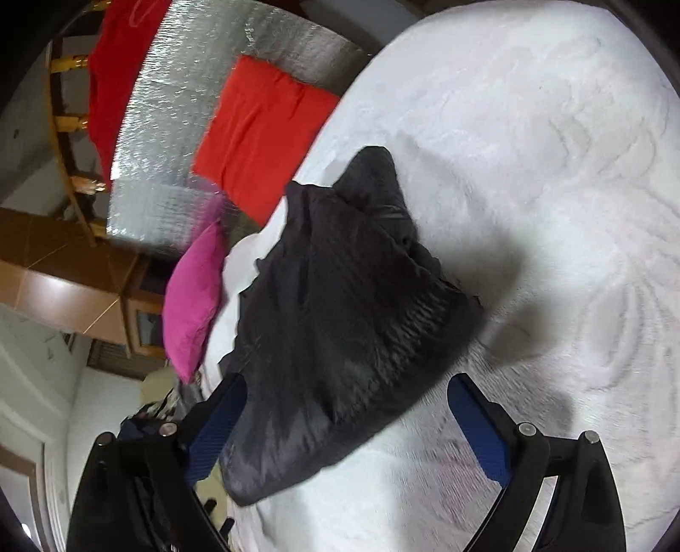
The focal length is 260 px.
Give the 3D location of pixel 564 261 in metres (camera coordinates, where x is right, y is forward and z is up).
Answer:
(0.101, 0.088, 0.017)

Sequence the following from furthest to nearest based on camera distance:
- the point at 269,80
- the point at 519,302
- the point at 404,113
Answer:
the point at 269,80
the point at 404,113
the point at 519,302

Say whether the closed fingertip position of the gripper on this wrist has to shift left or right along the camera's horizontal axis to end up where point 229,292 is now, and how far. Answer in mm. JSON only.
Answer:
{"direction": "left", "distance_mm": 259}

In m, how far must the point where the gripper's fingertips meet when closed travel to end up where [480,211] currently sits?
0.116

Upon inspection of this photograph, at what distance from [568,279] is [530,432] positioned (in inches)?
2.79

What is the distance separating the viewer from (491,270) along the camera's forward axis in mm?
122

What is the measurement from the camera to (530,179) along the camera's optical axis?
0.104m

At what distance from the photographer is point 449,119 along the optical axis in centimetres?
15.8

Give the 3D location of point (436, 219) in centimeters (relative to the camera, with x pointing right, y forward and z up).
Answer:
(5.9, 15.8, 5.2)

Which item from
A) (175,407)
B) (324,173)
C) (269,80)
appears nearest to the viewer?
(324,173)

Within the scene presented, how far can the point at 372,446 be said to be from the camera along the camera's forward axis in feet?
0.508

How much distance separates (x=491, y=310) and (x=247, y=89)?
72.0 cm

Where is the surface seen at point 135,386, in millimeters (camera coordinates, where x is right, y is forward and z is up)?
(-3318, 2981, -1384)

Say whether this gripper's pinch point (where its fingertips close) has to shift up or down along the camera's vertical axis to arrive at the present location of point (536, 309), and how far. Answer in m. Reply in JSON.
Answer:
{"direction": "up", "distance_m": 0.031}

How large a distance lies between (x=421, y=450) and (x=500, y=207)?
14.4 cm

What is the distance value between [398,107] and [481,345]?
258 millimetres

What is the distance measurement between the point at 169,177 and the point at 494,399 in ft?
3.161

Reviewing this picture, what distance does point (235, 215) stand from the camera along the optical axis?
857 millimetres

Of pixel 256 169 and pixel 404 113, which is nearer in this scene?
pixel 404 113

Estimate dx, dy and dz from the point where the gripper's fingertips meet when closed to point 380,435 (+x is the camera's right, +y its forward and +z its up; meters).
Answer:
(0.021, 0.023, -0.052)

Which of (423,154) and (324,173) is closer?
(423,154)

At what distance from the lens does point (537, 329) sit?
0.096 meters

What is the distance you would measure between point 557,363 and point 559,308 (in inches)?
0.97

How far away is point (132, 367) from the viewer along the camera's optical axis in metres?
3.050

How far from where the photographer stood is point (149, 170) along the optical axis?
59.9cm

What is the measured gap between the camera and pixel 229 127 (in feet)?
1.770

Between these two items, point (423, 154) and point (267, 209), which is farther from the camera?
point (267, 209)
